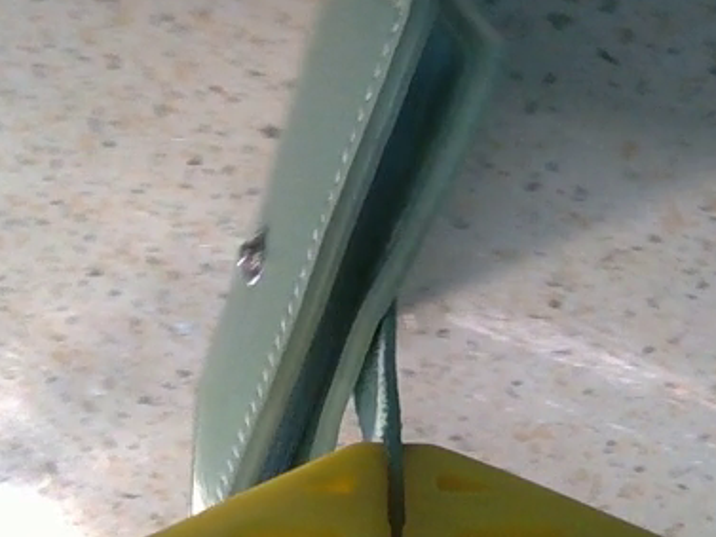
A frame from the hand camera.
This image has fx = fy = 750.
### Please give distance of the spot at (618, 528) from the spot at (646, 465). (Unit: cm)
About 11.1 centimetres apart.

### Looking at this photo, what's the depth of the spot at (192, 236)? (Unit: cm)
Close to 19.4 centimetres.

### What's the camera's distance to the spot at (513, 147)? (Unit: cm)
Maybe 15.6 centimetres.

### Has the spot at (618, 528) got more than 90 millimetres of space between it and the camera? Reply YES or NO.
NO

